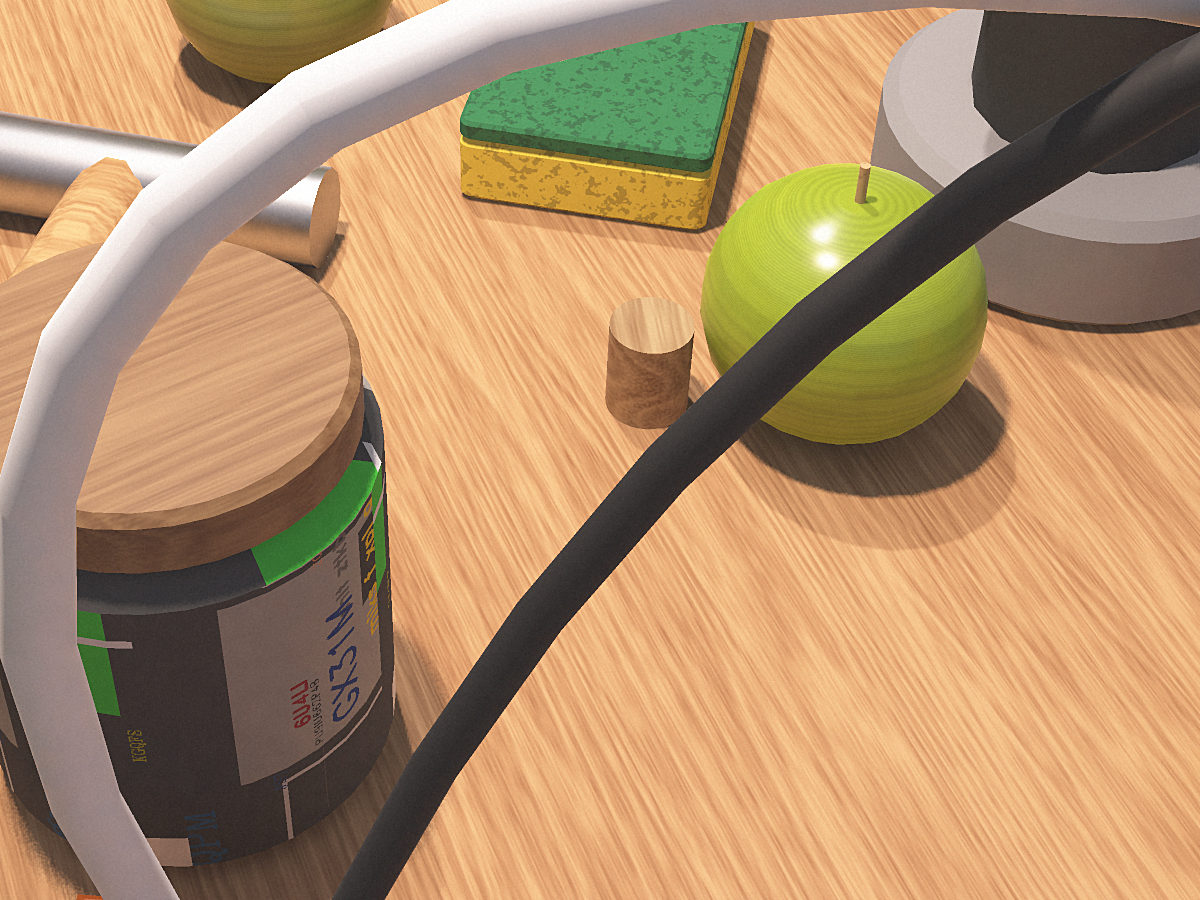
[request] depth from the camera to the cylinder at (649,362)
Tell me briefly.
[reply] Maybe 50.4 cm.
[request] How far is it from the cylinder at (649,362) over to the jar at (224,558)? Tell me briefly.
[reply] Close to 16.3 cm.
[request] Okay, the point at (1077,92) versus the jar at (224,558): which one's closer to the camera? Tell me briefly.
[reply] Going with the jar at (224,558).
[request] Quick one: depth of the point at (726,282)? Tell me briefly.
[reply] Its depth is about 49.0 cm.
